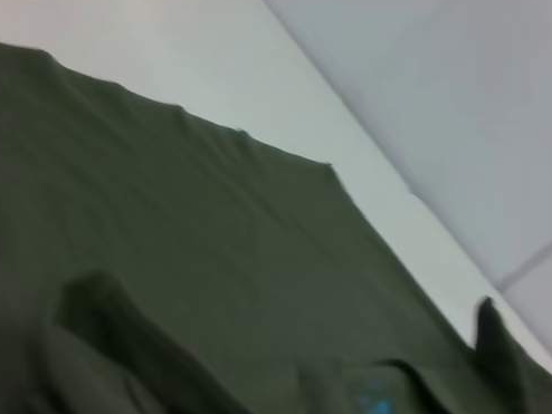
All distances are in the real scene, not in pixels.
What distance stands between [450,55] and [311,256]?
604mm

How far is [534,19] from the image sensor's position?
0.962 m

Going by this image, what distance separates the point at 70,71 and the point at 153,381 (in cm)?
27.1

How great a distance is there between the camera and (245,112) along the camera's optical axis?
714 millimetres

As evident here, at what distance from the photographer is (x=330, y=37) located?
1149mm

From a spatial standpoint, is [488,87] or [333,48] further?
[333,48]

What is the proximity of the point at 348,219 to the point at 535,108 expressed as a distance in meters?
0.430

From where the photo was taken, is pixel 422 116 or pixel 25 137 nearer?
pixel 25 137

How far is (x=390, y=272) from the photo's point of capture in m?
0.633

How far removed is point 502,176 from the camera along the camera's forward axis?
0.955 m

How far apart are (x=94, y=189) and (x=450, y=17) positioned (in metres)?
0.781

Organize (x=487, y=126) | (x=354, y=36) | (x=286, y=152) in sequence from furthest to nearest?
1. (x=354, y=36)
2. (x=487, y=126)
3. (x=286, y=152)

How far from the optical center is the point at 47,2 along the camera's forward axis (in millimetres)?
559

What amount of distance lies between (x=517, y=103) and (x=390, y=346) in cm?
56.3

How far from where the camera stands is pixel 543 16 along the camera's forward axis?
3.133 feet

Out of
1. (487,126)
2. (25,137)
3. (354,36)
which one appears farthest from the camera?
(354,36)

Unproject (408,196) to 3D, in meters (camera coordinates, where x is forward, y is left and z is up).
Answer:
(0.959, -0.185, 0.014)

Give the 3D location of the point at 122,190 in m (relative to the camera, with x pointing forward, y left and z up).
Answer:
(0.419, 0.095, 0.010)

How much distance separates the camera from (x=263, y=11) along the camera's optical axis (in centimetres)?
118.8

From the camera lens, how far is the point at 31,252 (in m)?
0.318

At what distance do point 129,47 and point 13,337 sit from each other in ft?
1.282

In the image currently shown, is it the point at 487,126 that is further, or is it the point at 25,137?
the point at 487,126

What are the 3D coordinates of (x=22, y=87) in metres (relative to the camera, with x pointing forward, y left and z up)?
(0.427, 0.158, 0.075)
